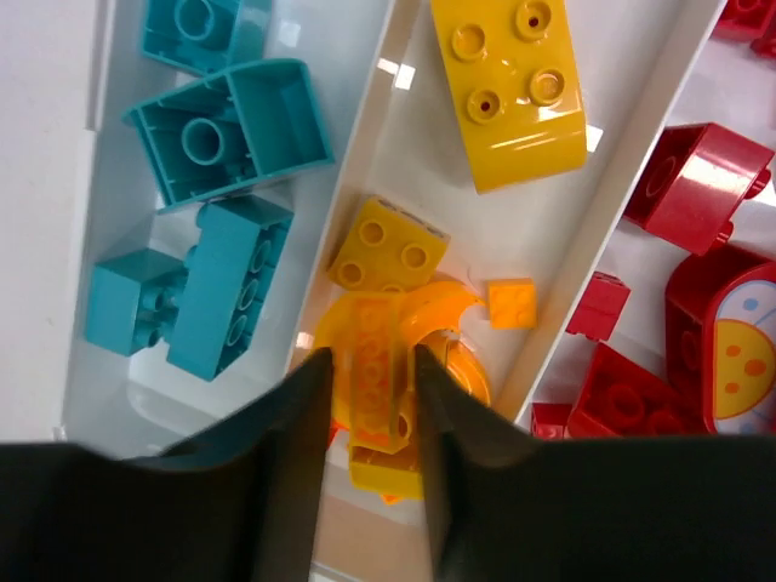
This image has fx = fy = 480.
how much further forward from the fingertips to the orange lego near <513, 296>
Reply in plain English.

That'd be 0.026 m.

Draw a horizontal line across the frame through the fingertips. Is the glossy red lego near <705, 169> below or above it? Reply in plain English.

The glossy red lego near <705, 169> appears above the fingertips in the frame.

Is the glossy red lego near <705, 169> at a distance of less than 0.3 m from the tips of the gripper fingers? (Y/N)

Y

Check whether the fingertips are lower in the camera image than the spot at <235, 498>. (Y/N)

N.

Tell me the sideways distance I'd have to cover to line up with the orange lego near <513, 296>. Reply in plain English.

0.048 m to the right to line up with the orange lego near <513, 296>.

